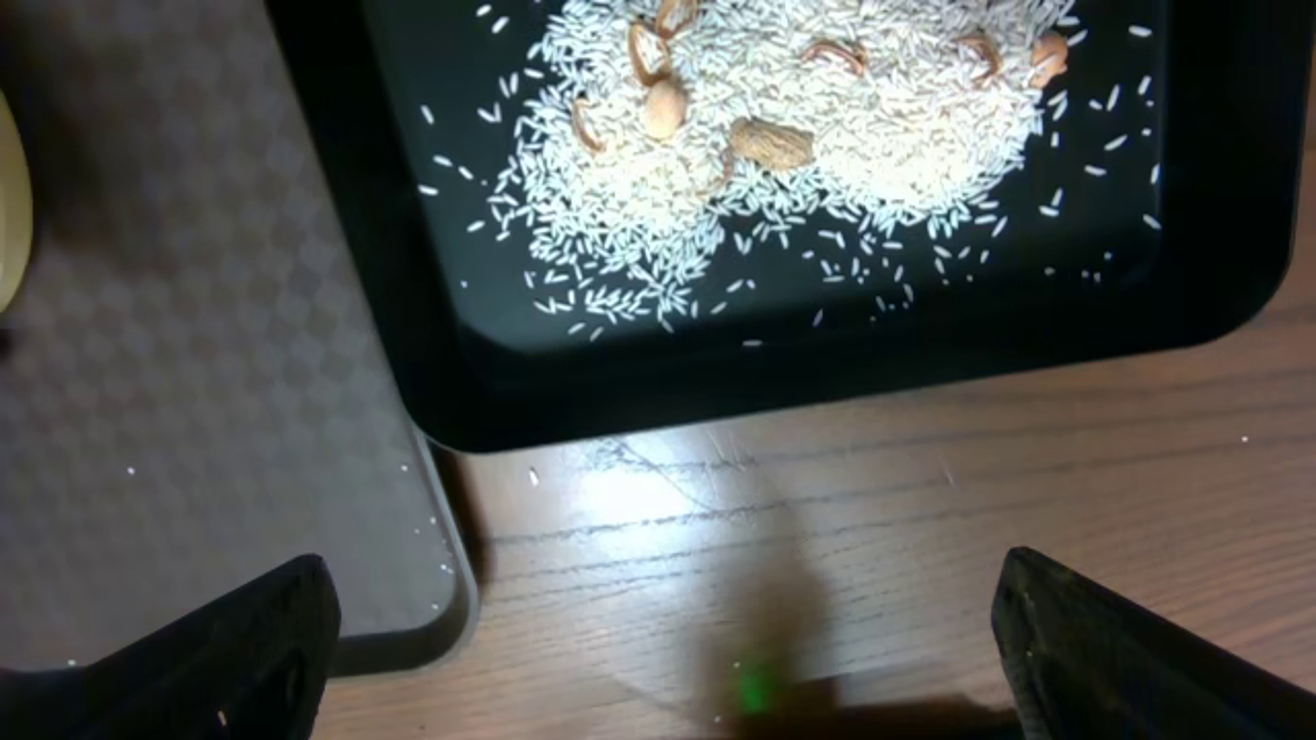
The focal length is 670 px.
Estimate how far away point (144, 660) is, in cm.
6.4
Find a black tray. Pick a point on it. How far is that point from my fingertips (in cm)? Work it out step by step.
Where the fingertips would meet: pixel (650, 612), depth: about 9.5 cm
Black tray: pixel (825, 381), depth: about 22.9 cm
Ahead = object depth - fingertip depth = 22.9 - 9.5 = 13.4 cm
Right of the fingertips: about 6.0 cm
Down from the fingertips: about -3.0 cm
Total distance = sqrt(ahead^2 + right^2 + down^2) = sqrt(13.4^2 + 6.0^2 + (-3.0)^2) = 15.0 cm
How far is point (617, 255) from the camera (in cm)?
24.1
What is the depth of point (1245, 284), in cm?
19.6
